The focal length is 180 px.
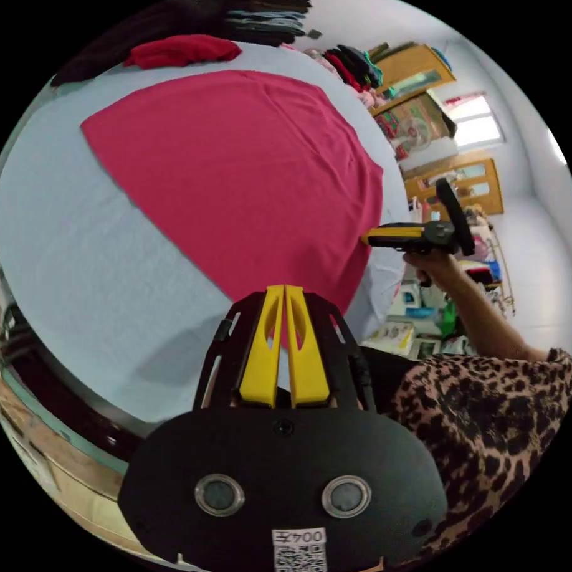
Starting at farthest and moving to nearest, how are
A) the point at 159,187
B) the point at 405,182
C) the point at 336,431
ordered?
the point at 405,182 > the point at 159,187 > the point at 336,431

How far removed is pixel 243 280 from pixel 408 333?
5.039 ft

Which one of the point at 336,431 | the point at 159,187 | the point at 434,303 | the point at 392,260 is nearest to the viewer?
the point at 336,431

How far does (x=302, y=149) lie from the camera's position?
244 millimetres

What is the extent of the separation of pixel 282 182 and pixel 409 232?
0.21m

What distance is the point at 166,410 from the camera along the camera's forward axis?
0.417 feet

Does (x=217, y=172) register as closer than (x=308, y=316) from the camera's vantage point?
No

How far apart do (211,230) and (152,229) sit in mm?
60

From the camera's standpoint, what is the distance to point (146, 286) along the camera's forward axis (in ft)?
0.42

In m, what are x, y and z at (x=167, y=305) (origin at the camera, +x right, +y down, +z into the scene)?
(-0.108, 0.017, 0.139)

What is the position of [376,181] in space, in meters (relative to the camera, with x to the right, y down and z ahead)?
(0.230, -0.265, 0.368)

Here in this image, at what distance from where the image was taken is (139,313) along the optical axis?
12.4 cm

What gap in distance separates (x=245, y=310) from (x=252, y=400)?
5.0 cm

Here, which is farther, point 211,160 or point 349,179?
point 349,179

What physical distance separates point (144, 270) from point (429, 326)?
172.4 centimetres

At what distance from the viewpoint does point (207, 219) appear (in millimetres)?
162

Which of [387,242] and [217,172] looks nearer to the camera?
[217,172]

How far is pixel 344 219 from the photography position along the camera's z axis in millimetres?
288

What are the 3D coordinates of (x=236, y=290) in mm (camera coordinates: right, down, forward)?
(-51, 5, 177)

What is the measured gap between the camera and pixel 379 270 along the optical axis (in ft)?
1.16

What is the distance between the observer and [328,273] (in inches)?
10.09

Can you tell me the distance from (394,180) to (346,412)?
71.9cm

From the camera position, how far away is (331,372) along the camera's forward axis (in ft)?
0.22
